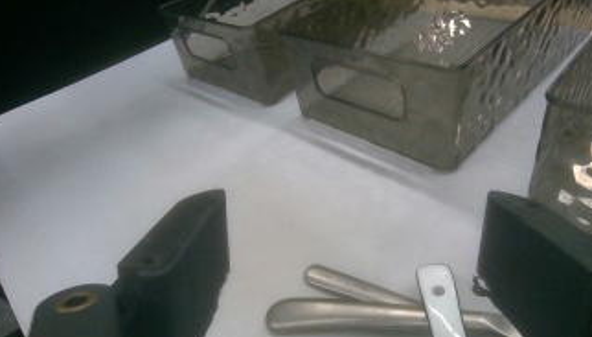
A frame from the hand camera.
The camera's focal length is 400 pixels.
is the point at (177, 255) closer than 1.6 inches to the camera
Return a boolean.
false
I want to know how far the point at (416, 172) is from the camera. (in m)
0.272
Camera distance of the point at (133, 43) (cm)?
74.2
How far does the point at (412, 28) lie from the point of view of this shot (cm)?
43.1
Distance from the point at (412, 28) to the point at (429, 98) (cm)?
22.6
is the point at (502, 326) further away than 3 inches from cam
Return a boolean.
true
